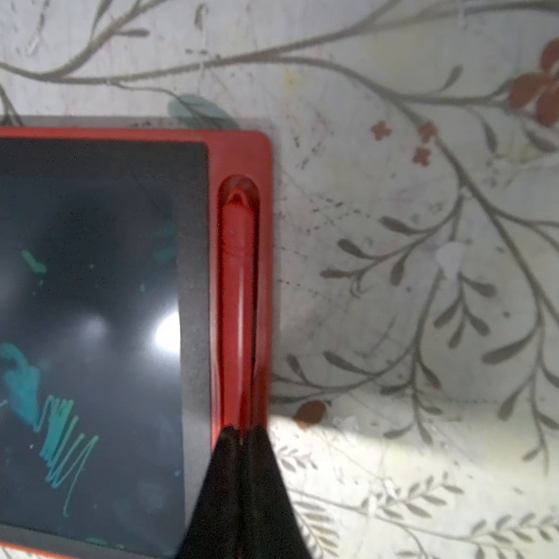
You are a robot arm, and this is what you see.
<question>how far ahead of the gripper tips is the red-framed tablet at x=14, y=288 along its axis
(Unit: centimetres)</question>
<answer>2.5</answer>
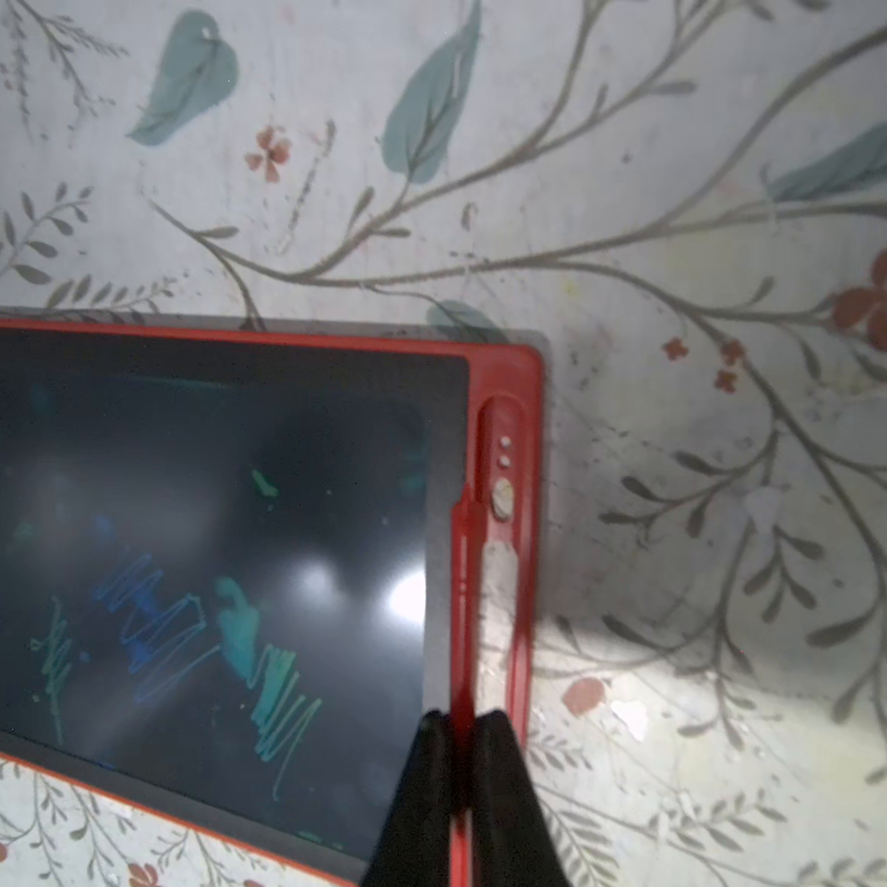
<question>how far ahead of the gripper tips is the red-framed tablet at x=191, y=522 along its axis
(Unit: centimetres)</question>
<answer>4.9</answer>
